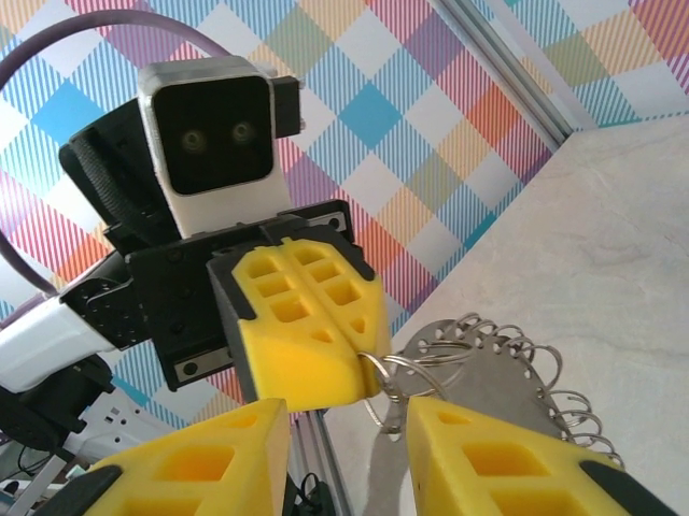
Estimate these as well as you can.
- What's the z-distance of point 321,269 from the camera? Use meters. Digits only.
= 0.151
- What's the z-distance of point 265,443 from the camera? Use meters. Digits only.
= 0.072
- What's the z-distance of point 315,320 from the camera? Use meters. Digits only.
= 0.127
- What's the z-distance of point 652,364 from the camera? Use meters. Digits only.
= 0.382
